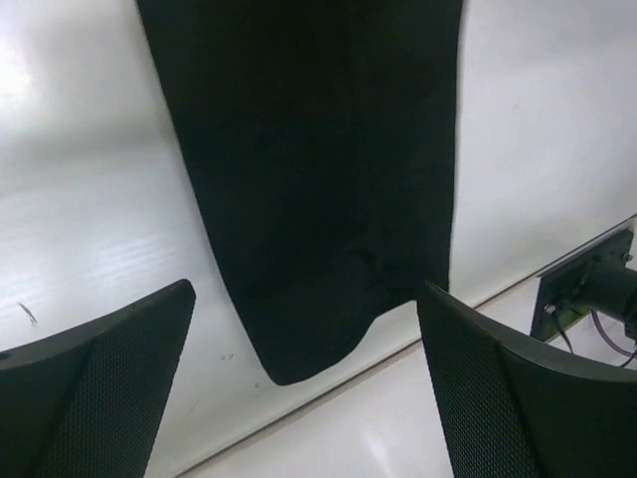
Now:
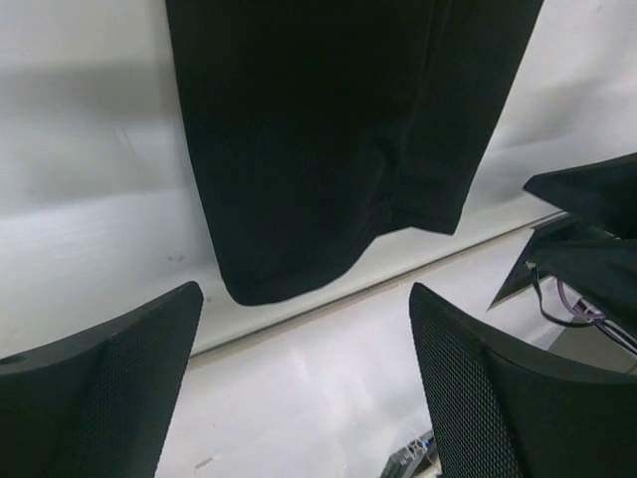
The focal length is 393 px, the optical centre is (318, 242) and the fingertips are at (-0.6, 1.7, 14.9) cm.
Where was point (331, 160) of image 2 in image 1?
[322, 270]
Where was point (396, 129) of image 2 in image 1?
[365, 239]
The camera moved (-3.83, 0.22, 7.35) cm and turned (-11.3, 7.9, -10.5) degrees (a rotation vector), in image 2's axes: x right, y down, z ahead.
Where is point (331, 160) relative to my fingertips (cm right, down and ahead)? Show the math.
Match in image 1: (322, 270)
Lens distortion: small
With the camera's turn undone = (322, 270) rotated by (11.3, -7.9, 10.5) degrees = (269, 188)
Shift in x = 269 − 331 = -62 px
Pixels from centre = 269 − 318 = -49 px
Depth = (focal length × move right − pixels from centre × move ahead) / shift = (393 × (-3.83) − (-49) × 7.35) / (-62) = (-1505.19 − (-360.15)) / (-62) = -1145.04 / (-62) = 18.5 cm
Right of the camera = (x − centre x) × depth / focal length = (331 − 318) × 18.5 / 393 = 0.6 cm
Down from the camera = (y − centre y) × depth / focal length = (160 − 242) × 18.5 / 393 = -3.9 cm
From the fingertips = (right, down, depth) − fingertips = (0.6, -3.9, 18.5) − (-0.6, 1.7, 14.9) = (1.2, -5.6, 3.6) cm
Between the fingers? no
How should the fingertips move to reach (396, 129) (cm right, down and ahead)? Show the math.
Match in image 1: (365, 239)
Lens distortion: small
With the camera's turn undone = (365, 239) rotated by (11.3, -7.9, 10.5) degrees = (318, 165)
Shift in x = 318 − 396 = -78 px
Pixels from centre = 318 − 318 = 0 px
Depth = (focal length × move right − pixels from centre × move ahead) / shift = (393 × (-3.83) − 0 × 7.35) / (-78) = (-1505.19 − 0) / (-78) = -1505.19 / (-78) = 19.3 cm
Right of the camera = (x − centre x) × depth / focal length = (396 − 318) × 19.3 / 393 = 3.8 cm
Down from the camera = (y − centre y) × depth / focal length = (129 − 242) × 19.3 / 393 = -5.5 cm
From the fingertips = (right, down, depth) − fingertips = (3.8, -5.5, 19.3) − (-0.6, 1.7, 14.9) = (4.4, -7.2, 4.4) cm
Between the fingers? no
